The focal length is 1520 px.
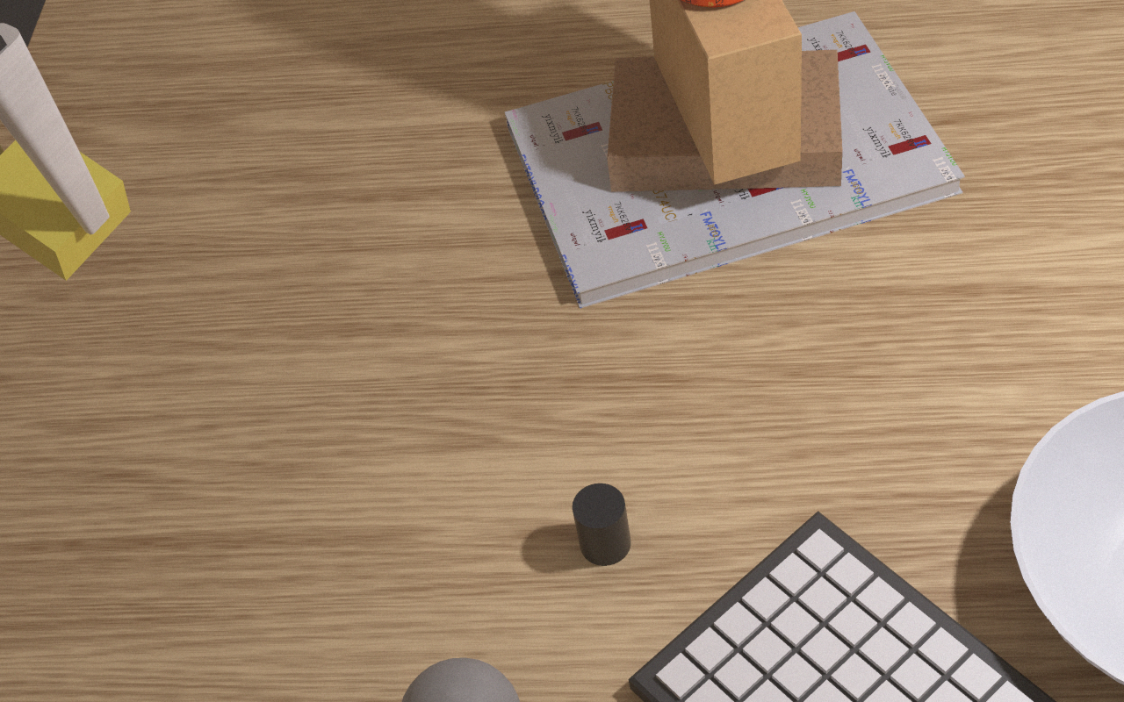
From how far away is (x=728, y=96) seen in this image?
0.81 metres

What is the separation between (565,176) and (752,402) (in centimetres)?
19.5

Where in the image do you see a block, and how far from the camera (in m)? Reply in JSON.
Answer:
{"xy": [48, 216], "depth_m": 0.684}

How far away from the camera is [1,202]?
26.89 inches

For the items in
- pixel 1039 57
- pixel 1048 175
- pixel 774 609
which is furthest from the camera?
pixel 1039 57

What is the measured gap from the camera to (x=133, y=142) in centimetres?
100.9

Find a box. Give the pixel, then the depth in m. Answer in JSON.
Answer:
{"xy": [733, 81], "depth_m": 0.806}

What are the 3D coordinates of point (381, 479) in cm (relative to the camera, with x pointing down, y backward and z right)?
(6.9, -81.9, -9.7)

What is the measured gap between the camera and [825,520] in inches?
29.74

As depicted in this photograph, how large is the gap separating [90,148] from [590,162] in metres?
0.34

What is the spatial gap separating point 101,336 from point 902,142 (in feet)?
1.61

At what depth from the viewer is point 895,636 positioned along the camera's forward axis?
2.339 ft

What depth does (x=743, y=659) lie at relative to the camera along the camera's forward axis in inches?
28.01

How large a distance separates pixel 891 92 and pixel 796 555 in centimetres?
33.5

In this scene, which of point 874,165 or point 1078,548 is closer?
point 1078,548

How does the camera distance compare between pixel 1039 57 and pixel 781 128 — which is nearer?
pixel 781 128

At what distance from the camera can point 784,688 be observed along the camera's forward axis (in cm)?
70.3

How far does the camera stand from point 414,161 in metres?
0.97

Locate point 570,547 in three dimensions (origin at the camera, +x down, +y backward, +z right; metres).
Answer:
(0.101, -0.779, 0.004)
